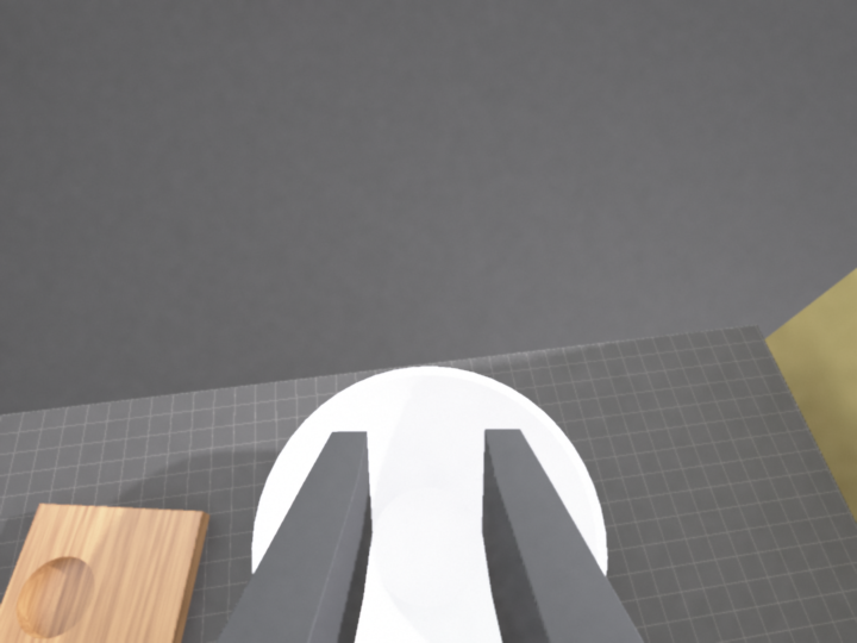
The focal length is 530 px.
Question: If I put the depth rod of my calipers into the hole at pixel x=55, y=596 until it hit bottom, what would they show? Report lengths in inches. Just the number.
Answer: 0.3

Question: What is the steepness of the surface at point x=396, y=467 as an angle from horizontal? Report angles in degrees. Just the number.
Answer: 49

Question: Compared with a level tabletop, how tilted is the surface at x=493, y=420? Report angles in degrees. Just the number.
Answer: 59

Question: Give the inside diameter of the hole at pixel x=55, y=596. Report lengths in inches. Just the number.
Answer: 1.6

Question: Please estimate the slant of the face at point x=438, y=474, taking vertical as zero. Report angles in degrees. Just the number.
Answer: 42

